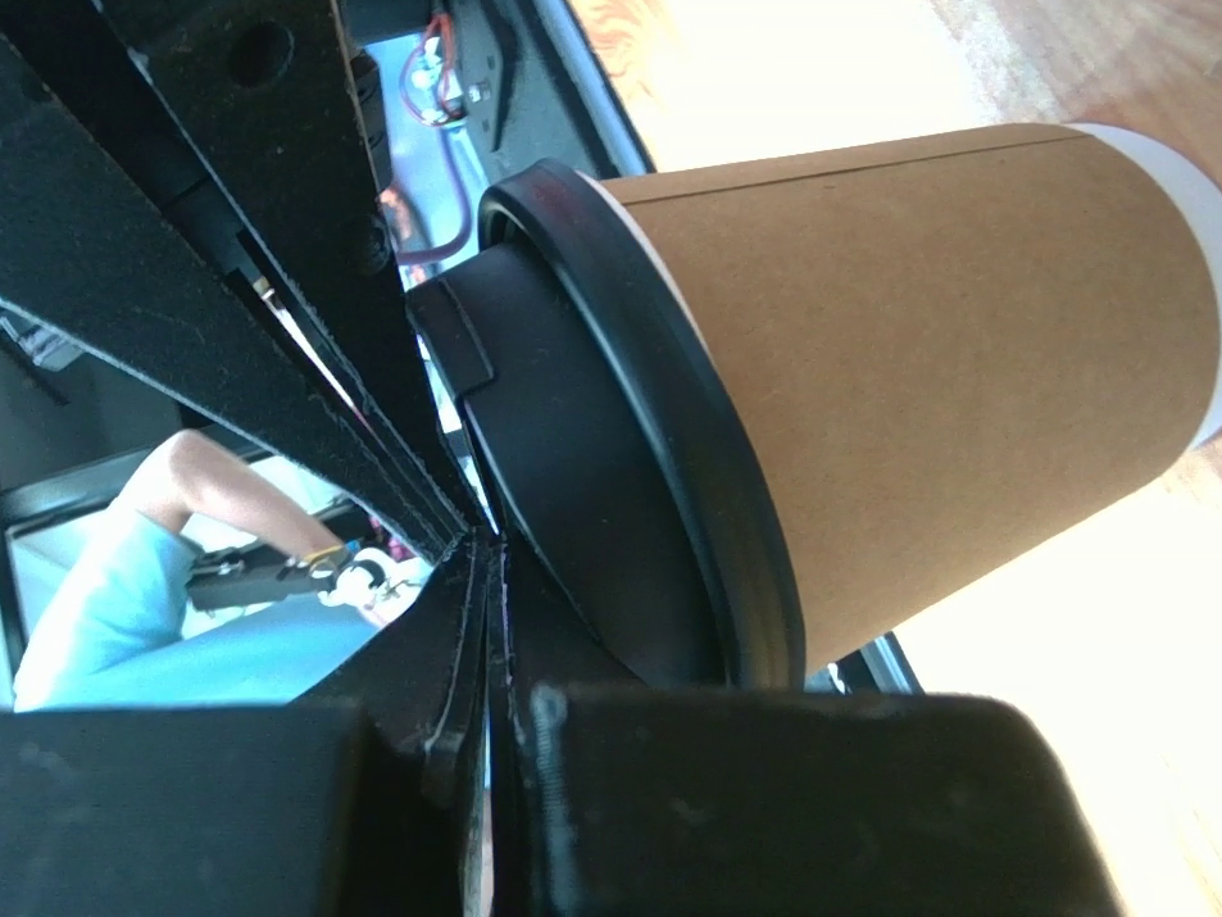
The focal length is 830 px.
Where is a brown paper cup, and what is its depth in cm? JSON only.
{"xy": [972, 296], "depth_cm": 10.1}
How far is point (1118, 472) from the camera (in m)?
0.115
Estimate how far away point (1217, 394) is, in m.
0.117
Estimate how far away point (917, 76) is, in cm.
16.0
